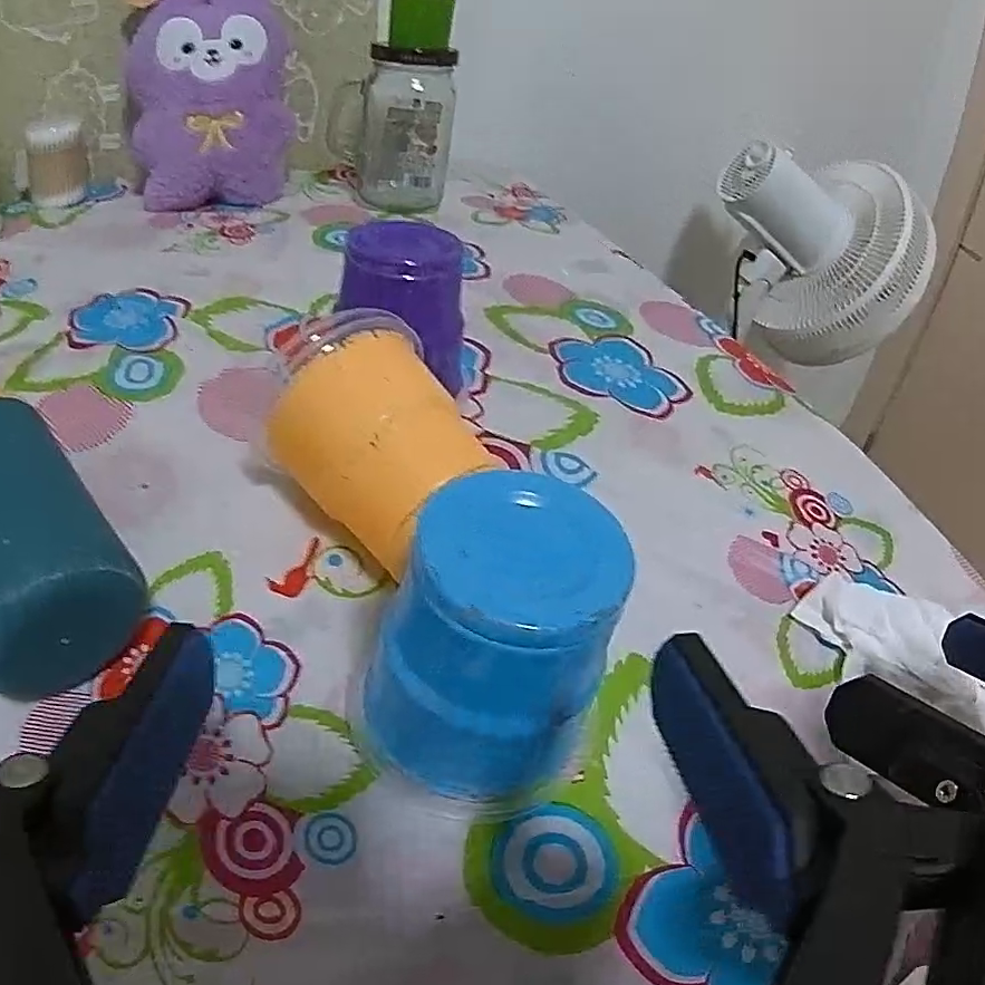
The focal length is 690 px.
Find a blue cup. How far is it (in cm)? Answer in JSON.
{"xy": [504, 610], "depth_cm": 14.1}
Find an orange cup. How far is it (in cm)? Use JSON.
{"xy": [361, 424], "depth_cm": 22.5}
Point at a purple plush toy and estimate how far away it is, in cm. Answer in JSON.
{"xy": [206, 57], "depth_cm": 46.4}
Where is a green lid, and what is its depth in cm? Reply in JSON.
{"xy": [417, 17], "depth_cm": 45.7}
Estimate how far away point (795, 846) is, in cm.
6.3
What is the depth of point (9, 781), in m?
0.07
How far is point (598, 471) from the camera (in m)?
0.31
